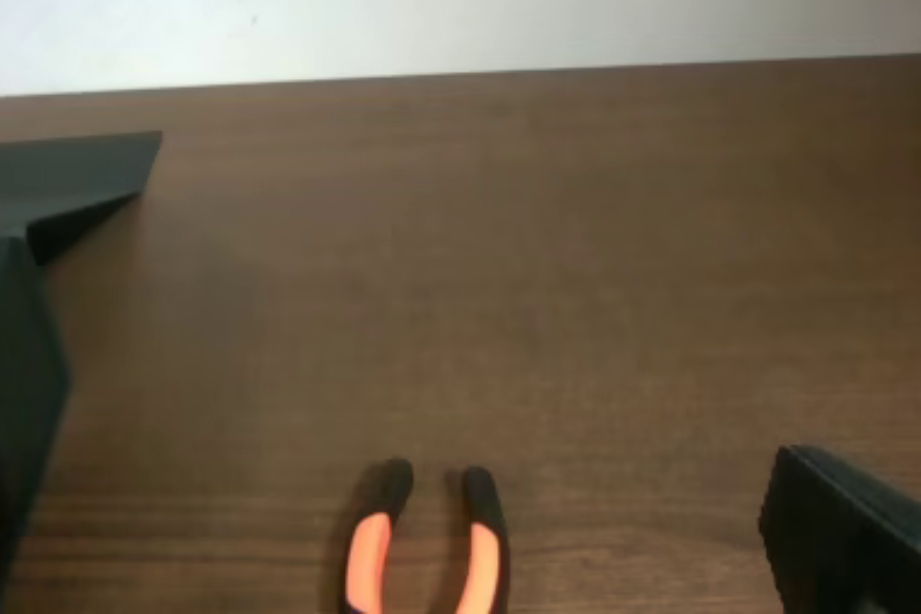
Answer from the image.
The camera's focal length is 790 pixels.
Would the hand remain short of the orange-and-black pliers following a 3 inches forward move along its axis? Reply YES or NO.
YES
